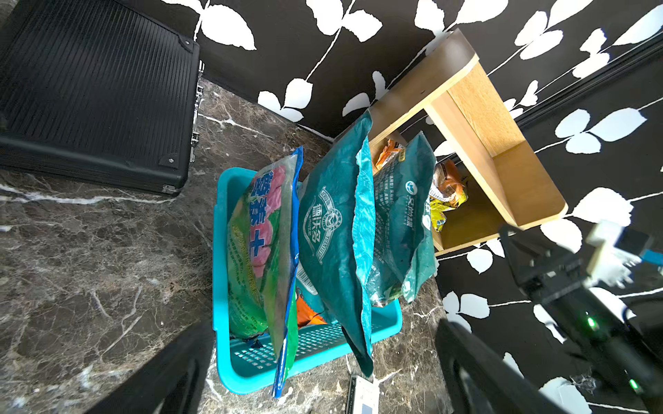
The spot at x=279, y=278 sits 190 mm from the camera.
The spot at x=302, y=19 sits 460 mm from the camera.
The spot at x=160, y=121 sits 338 mm from the camera.
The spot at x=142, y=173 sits 302 mm from the camera.
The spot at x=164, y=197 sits 357 mm from the camera.
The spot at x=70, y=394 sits 229 mm from the camera.
